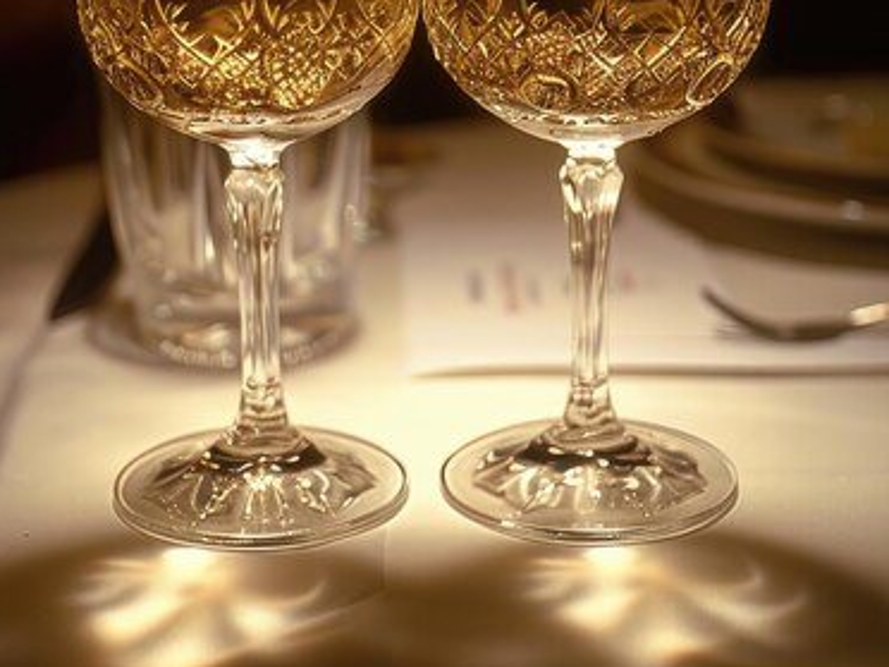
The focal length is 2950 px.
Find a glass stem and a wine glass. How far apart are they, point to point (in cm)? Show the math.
Glass stem: at (259, 300), depth ≈ 72.2 cm
Wine glass: at (252, 39), depth ≈ 67.5 cm
Gap in the image plane ≈ 6.4 cm
Depth gap = 72.2 − 67.5 = 4.7 cm
Straight-line distance = √(gap in the image plane² + depth gap²) = √(6.4² + 4.7²) = 7.9 cm
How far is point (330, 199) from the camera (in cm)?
81.1
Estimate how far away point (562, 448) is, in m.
0.732
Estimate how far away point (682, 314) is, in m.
0.817
